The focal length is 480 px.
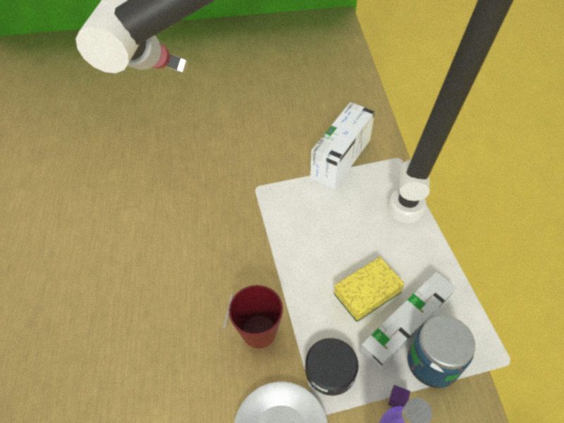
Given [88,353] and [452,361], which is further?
[88,353]

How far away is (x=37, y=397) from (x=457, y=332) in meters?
0.672

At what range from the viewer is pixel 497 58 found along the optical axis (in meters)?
2.463

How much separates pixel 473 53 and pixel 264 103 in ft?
2.028

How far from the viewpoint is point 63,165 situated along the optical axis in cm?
108.0

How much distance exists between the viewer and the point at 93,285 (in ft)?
2.935

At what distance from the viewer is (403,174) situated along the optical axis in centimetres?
89.4

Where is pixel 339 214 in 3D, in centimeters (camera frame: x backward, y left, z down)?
(-97.7, -11.7, 0.6)

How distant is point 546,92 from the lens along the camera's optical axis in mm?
2294

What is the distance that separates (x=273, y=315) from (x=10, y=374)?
449 millimetres

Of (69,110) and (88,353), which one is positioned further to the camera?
(69,110)

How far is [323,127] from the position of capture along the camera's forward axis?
1132mm

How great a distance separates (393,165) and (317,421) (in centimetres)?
56.4

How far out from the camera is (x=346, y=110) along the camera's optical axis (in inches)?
40.69

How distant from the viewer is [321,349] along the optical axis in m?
0.774

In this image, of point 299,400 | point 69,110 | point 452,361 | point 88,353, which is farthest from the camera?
point 69,110

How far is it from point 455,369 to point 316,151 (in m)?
0.475

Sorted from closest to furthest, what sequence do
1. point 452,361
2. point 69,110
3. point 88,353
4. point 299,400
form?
point 452,361, point 299,400, point 88,353, point 69,110

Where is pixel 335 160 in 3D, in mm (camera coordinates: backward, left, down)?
(-948, -107, -101)

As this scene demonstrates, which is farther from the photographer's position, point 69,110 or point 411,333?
point 69,110

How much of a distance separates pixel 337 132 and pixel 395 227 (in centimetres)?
22.9

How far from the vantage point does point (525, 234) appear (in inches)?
71.49

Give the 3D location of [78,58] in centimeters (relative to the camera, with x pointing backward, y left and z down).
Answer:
(-131.7, 55.9, -41.9)
